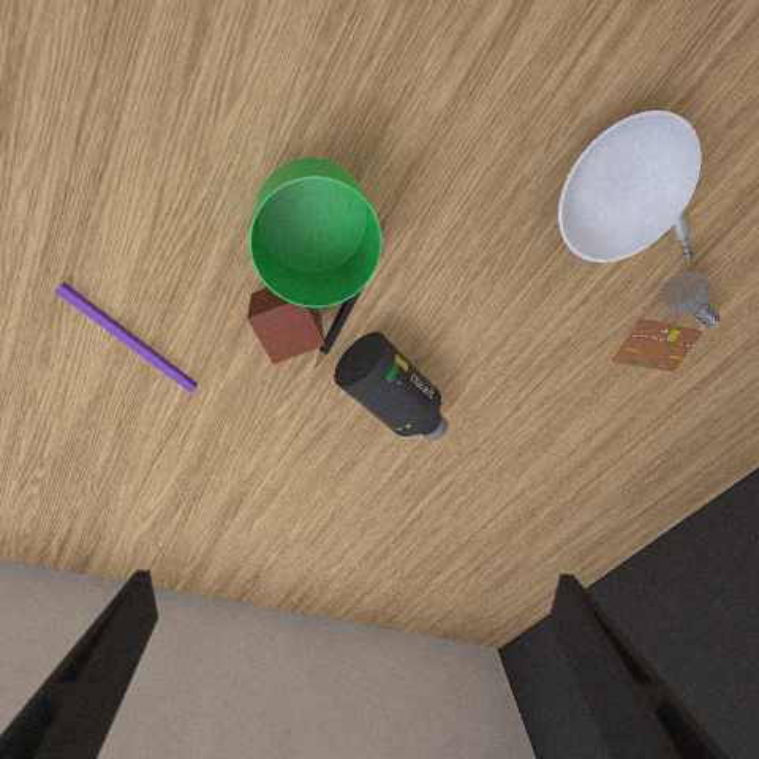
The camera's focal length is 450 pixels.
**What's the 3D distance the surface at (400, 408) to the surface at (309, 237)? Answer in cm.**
17.0

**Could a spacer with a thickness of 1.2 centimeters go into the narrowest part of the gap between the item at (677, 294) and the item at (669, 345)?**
Yep

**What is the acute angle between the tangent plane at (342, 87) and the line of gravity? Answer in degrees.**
90

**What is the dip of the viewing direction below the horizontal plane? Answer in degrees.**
53

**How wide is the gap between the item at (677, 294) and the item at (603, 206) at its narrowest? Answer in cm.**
7.5

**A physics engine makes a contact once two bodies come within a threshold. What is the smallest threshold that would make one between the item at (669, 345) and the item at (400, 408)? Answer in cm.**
19.6

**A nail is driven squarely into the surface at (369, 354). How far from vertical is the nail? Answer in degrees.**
90

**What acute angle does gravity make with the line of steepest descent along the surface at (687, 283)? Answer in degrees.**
0

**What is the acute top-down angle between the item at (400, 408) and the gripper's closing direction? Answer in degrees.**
47

